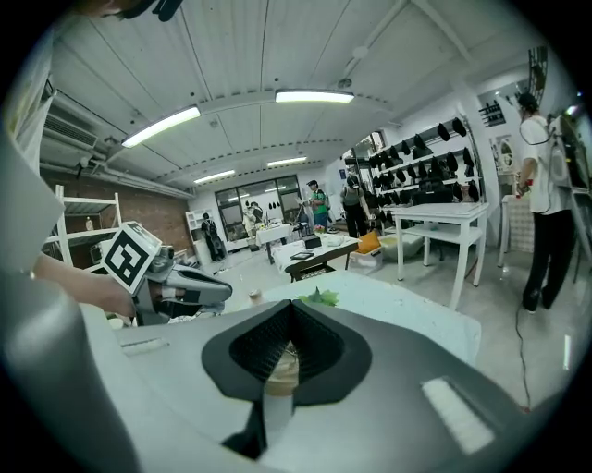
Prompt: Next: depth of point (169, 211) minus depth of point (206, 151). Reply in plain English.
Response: The depth of point (169, 211) exceeds that of point (206, 151) by 2.7 feet.

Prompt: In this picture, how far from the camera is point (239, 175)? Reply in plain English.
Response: The range from the camera to point (239, 175) is 14.4 feet.

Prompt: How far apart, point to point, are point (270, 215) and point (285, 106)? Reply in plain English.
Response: Point (270, 215) and point (285, 106) sit about 10.7 feet from each other.

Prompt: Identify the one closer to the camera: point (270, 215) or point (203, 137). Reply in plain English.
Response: Checking point (270, 215) against point (203, 137), the one with less depth is point (203, 137).

